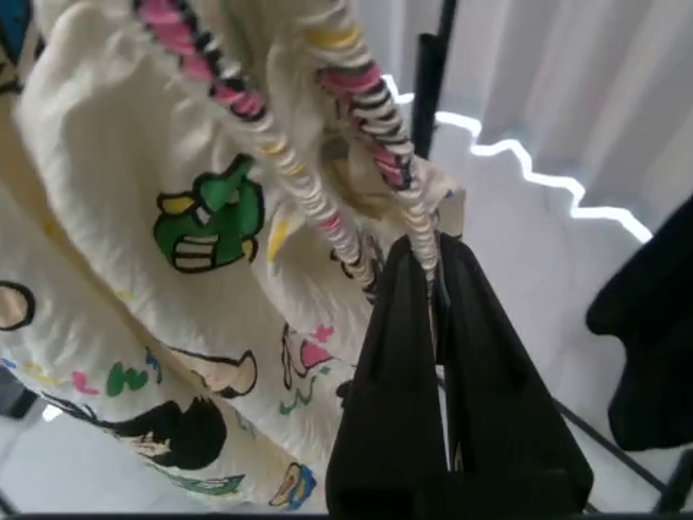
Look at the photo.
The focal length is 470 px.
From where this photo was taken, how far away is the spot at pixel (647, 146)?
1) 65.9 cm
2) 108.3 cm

2) 108.3 cm

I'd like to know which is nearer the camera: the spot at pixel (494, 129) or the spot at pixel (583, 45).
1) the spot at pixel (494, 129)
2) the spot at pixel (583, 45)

2) the spot at pixel (583, 45)

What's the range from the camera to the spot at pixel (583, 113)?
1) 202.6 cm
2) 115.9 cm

2) 115.9 cm

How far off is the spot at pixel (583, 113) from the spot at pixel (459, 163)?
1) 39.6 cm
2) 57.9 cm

1) 39.6 cm

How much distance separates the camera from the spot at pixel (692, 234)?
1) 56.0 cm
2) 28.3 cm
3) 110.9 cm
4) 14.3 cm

1) 56.0 cm

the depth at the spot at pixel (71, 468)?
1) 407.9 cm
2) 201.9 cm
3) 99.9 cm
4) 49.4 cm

3) 99.9 cm

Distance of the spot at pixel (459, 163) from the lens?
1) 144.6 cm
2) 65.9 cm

1) 144.6 cm

